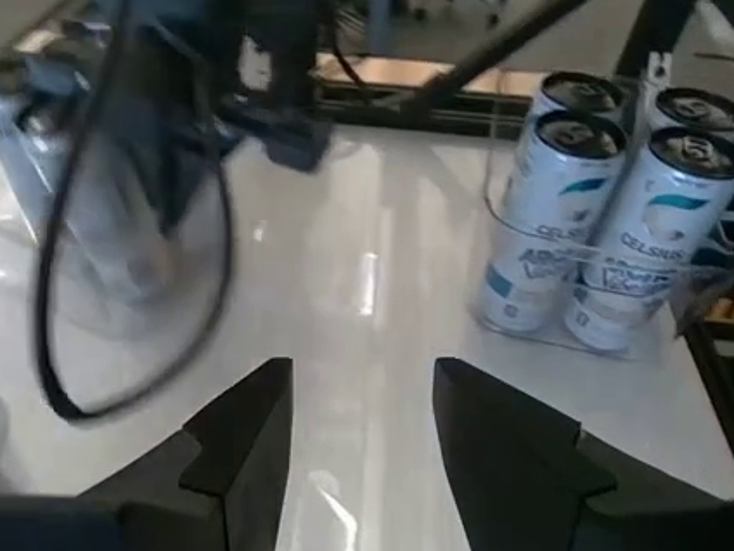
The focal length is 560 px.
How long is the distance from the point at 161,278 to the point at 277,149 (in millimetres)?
174

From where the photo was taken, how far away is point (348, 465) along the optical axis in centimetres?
35.8

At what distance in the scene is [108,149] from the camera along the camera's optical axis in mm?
294

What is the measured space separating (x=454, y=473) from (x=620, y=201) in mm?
317

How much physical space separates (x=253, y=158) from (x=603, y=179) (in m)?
0.37

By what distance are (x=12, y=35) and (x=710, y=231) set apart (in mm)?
3448

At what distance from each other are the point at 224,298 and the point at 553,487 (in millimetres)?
409

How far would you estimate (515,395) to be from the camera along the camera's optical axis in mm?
88

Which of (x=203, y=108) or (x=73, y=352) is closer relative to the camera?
(x=203, y=108)

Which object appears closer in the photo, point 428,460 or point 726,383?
point 428,460

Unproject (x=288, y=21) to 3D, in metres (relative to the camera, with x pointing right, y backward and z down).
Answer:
(-0.081, -0.570, -0.258)

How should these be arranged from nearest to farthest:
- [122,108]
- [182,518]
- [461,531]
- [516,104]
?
[182,518] → [122,108] → [461,531] → [516,104]

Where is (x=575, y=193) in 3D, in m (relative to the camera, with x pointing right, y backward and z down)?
(0.124, -0.349, -0.049)

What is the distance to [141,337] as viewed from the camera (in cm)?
41.4

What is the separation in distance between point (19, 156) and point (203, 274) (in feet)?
0.61

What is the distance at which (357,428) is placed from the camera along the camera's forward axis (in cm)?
37.7

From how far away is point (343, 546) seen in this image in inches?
12.68

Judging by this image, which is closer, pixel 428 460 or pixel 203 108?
pixel 203 108

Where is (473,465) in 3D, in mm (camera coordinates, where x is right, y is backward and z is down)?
(16, -87, 29)

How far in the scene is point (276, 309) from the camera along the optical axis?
447mm

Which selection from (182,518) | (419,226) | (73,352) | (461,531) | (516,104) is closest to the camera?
(182,518)

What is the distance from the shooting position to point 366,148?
0.62 metres

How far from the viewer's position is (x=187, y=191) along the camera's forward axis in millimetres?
352
